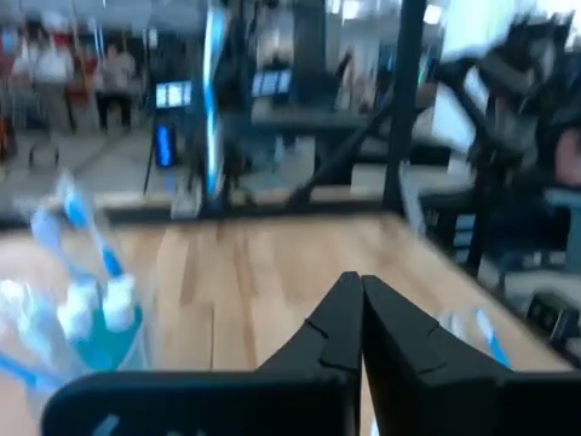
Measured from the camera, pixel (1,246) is 20.2in away.
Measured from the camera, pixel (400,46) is 26.6in away.
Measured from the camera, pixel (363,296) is 3.5in away.
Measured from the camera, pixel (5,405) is 12.1in away.
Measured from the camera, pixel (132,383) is 1.4in away.
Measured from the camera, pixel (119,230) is 21.8in away.
